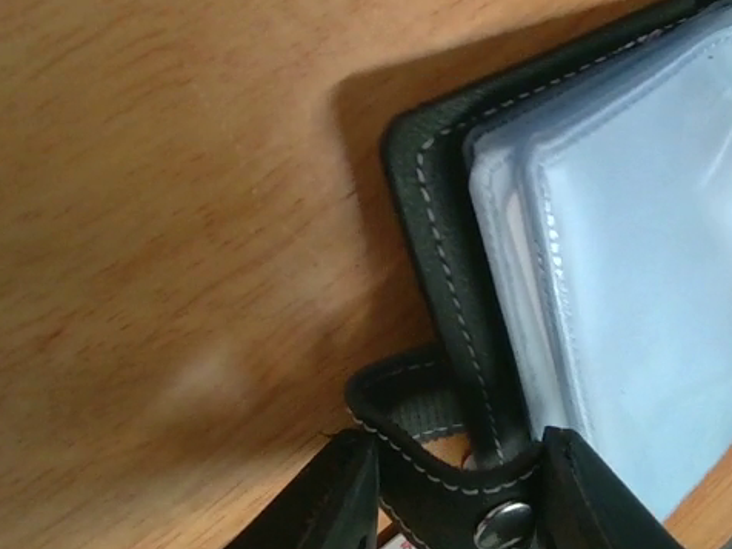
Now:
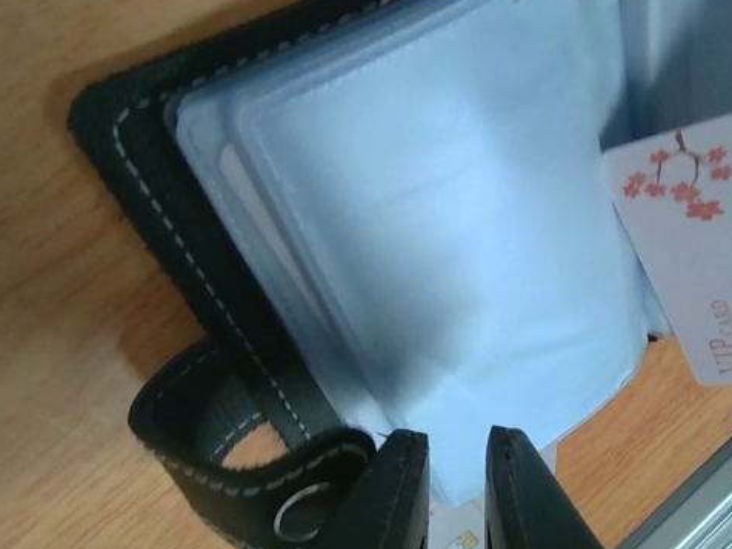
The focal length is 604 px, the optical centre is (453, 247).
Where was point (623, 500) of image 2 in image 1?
[692, 540]
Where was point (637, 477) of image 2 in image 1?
[707, 516]
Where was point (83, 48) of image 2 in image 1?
[314, 54]
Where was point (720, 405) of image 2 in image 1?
out of view
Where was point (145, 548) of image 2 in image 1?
out of view
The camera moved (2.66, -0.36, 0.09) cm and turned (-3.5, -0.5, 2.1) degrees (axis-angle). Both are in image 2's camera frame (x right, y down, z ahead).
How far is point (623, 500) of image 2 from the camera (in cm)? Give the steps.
Match in image 1: (692, 540)
Lens distortion: small
Without the rotation = (692, 540) rotated by (3.5, 0.5, -2.1) degrees = (701, 488)
Disparity in x = 701 - 623 = 78 px
Pixels from centre = 701 - 453 = 248 px
Depth = (focal length * move right - pixels from centre * move ahead) / disparity = (604 * 2.66 - 248 * 0.09) / 78 = (1606.64 - 22.32) / 78 = 1584.32 / 78 = 20.3 cm
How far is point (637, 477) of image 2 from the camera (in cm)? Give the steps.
Match in image 1: (707, 516)
Lens distortion: small
Without the rotation = (707, 516) rotated by (3.5, 0.5, -2.1) degrees = (716, 465)
Disparity in x = 716 - 637 = 79 px
Pixels from centre = 716 - 453 = 263 px
Depth = (focal length * move right - pixels from centre * move ahead) / disparity = (604 * 2.66 - 263 * 0.09) / 79 = (1606.64 - 23.67) / 79 = 1582.97 / 79 = 20.0 cm
